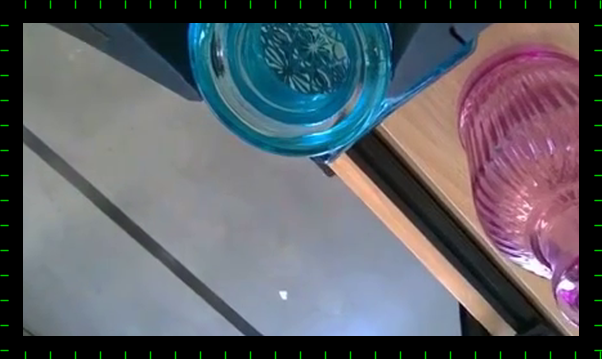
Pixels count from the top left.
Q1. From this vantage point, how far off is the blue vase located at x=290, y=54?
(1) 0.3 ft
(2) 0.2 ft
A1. 1

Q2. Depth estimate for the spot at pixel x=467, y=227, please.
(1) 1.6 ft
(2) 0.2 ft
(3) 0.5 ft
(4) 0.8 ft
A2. 4

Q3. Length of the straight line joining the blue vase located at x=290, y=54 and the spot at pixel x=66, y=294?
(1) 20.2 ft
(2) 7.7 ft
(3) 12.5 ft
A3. 2

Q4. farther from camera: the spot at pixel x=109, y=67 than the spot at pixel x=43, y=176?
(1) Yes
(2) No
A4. 2

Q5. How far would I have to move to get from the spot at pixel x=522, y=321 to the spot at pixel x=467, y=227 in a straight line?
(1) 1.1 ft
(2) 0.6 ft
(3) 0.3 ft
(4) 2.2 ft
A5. 3

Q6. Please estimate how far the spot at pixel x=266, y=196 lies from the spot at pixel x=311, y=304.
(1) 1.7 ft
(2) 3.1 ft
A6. 1

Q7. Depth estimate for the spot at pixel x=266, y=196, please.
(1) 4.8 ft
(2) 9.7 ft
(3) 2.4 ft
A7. 1

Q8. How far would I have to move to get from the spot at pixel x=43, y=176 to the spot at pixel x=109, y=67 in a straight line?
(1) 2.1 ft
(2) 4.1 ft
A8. 1

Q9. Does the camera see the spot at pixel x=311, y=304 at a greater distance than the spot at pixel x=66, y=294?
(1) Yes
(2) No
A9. 2

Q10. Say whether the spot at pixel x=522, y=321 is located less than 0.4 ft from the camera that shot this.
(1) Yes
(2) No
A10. 2

